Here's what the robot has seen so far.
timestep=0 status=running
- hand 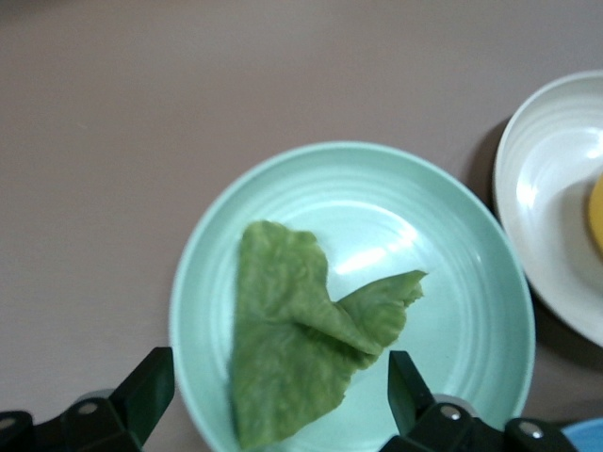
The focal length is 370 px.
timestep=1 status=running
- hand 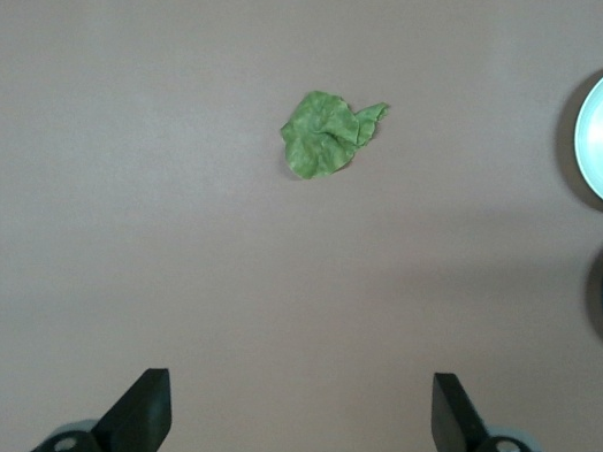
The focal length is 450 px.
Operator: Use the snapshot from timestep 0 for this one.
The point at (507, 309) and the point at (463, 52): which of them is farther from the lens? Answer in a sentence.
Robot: Out of the point at (507, 309) and the point at (463, 52), the one further from the camera is the point at (463, 52).
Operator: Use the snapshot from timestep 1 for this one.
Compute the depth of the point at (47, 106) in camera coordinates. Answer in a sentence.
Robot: The point at (47, 106) appears at a camera distance of 0.602 m.
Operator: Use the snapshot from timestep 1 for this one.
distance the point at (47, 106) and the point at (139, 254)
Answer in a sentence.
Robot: The direct distance between the point at (47, 106) and the point at (139, 254) works out to 0.227 m.
